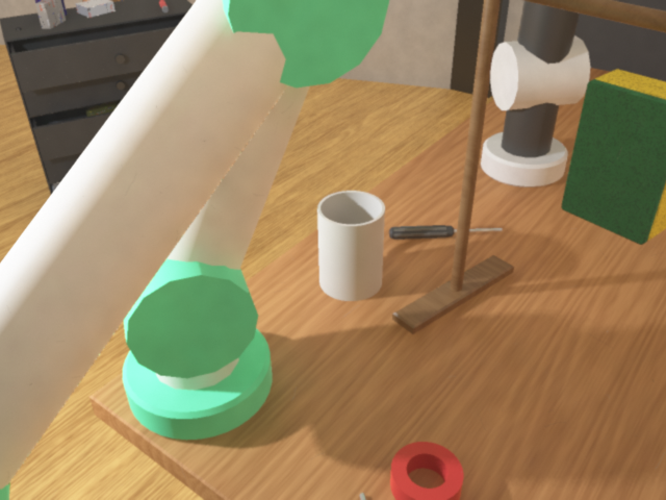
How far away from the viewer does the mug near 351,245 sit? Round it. Roughly 67 centimetres.
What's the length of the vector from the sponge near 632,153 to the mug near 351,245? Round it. Roughly 29 centimetres.
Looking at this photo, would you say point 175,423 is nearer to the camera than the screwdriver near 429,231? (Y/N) Y.
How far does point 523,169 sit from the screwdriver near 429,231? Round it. Roughly 19 centimetres.
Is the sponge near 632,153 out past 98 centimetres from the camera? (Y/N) N.
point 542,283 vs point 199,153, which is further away Point 542,283.
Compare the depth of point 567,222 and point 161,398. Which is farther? Point 567,222.
